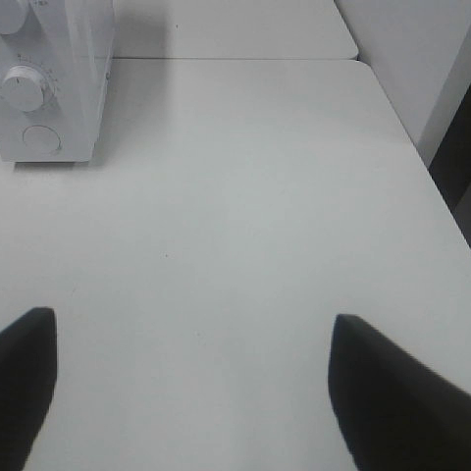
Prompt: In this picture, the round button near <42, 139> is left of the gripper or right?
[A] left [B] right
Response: A

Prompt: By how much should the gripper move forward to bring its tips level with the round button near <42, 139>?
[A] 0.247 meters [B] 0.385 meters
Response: B

